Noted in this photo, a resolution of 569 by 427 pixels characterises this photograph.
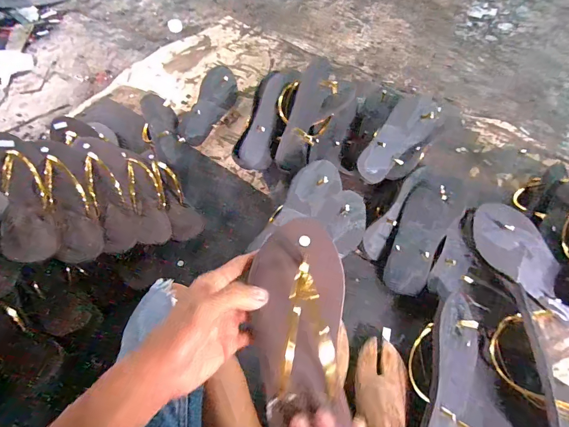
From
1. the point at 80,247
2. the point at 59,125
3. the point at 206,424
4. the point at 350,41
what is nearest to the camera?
the point at 206,424

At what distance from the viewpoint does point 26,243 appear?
22.79 inches

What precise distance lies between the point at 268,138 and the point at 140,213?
12.26 inches

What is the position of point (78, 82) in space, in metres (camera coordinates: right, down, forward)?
(-0.623, -0.396, 1.033)

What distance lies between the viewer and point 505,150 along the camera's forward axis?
0.818 meters

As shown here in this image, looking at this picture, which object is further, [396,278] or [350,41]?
[350,41]

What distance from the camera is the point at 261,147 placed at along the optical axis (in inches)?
28.81

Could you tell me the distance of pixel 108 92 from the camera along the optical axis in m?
1.005

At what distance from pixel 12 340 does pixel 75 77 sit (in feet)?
2.654

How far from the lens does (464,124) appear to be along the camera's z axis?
2.889 feet

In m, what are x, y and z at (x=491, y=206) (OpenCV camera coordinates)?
(0.386, -0.013, 0.638)

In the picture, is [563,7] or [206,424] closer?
[206,424]

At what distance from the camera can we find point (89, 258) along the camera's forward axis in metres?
0.654

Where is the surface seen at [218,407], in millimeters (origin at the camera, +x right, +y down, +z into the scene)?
(-88, 260, 456)

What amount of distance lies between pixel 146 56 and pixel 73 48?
27.1 cm

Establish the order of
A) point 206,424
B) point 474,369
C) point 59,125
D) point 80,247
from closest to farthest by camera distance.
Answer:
point 206,424 → point 474,369 → point 80,247 → point 59,125

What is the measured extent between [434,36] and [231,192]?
87.6 cm

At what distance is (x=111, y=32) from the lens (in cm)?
120.7

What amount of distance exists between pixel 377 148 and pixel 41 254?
673 mm

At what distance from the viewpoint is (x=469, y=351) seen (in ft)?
1.819

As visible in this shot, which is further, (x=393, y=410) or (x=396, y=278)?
(x=396, y=278)

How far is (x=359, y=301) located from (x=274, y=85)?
0.484 m

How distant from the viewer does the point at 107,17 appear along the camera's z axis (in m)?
1.279
